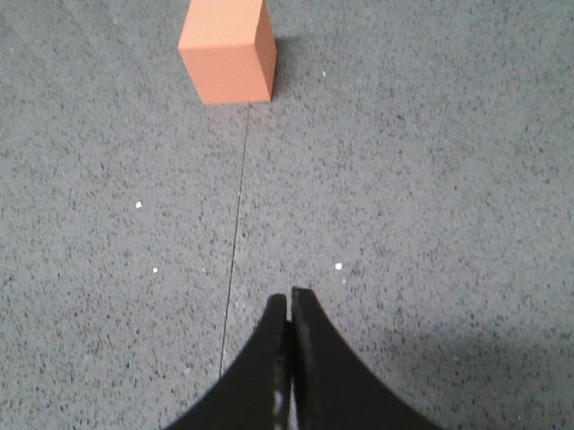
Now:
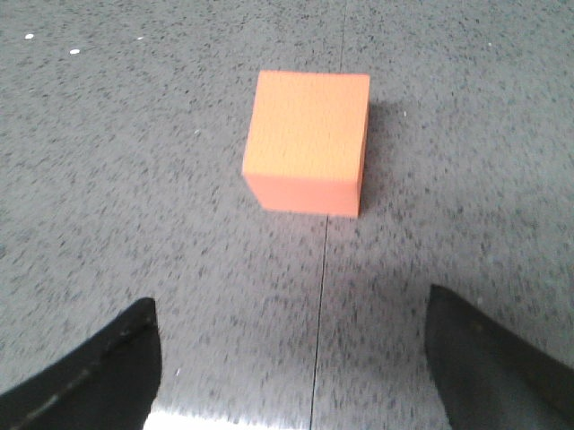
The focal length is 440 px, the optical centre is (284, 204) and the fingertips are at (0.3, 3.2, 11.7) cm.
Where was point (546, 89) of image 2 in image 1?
[397, 17]
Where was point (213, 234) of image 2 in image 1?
[166, 123]
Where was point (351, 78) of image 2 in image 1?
out of view
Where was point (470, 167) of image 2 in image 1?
[347, 64]
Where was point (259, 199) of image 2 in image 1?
[198, 91]
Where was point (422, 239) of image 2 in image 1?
[315, 107]
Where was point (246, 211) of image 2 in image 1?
[190, 108]
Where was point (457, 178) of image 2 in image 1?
[339, 71]
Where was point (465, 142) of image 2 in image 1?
[344, 51]
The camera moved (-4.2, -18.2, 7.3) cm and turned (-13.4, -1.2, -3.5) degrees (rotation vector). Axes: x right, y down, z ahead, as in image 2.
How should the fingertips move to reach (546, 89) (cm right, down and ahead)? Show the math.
Match in image 1: (397, 17)
Lens distortion: small
Without the rotation = (397, 17) rotated by (13.4, 1.2, 3.5) degrees = (440, -113)
Parallax in y = -113 − 89 = -202 px
Pixels from centre = -113 − 204 = -317 px
Depth = (focal length × move down − pixels from centre × move ahead) / parallax = (440 × (-18.2) − (-317) × 7.3) / (-202) = (-8008 − (-2314.1)) / (-202) = -5693.9 / (-202) = 28.2 cm
Right of the camera ≈ 16.6 cm
Down from the camera ≈ -7.3 cm
From the fingertips = (right, down, depth) − fingertips = (16.6, -7.3, 28.2) − (0.3, 3.2, 11.7) = (16.3, -10.5, 16.5) cm
Between the fingers? no
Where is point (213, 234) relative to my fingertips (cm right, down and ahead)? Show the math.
Match in image 1: (166, 123)
Lens distortion: small
Without the rotation = (166, 123) rotated by (13.4, 1.2, 3.5) degrees = (176, 3)
Parallax in y = 3 − 234 = -231 px
Pixels from centre = 3 − 204 = -201 px
Depth = (focal length × move down − pixels from centre × move ahead) / parallax = (440 × (-18.2) − (-201) × 7.3) / (-231) = (-8008 − (-1467.3)) / (-231) = -6540.7 / (-231) = 28.3 cm
Right of the camera = (x − centre x) × depth / focal length = (213 − 284) × 28.3 / 440 = -4.6 cm
Down from the camera = (y − centre y) × depth / focal length = (234 − 204) × 28.3 / 440 = 1.9 cm
From the fingertips = (right, down, depth) − fingertips = (-4.6, 1.9, 28.3) − (0.3, 3.2, 11.7) = (-4.9, -1.3, 16.6) cm
Between the fingers? no
